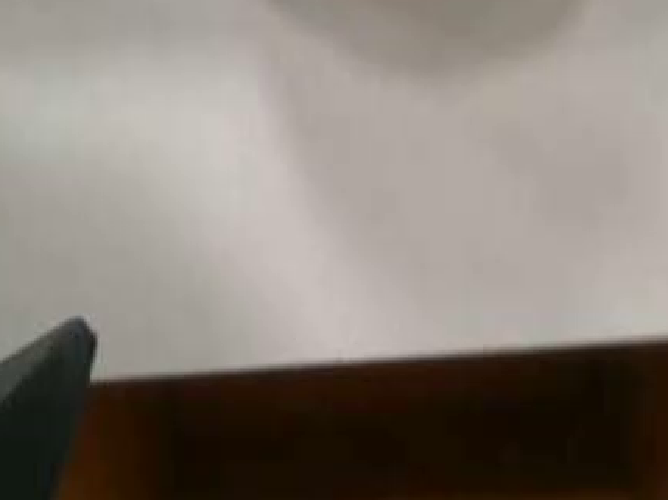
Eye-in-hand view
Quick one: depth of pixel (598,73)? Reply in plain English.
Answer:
Approximately 26.4 cm.
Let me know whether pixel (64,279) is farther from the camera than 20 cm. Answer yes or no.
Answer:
Yes
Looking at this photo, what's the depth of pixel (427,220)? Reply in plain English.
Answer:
The camera is 28.0 cm from pixel (427,220).
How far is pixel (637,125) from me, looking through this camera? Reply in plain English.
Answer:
Depth: 26.9 cm.
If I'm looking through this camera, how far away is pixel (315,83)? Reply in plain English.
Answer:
It's about 26.6 cm away.
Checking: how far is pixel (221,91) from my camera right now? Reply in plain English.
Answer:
Close to 26.7 cm.
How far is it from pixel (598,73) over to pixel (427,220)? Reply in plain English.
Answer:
~7.0 cm
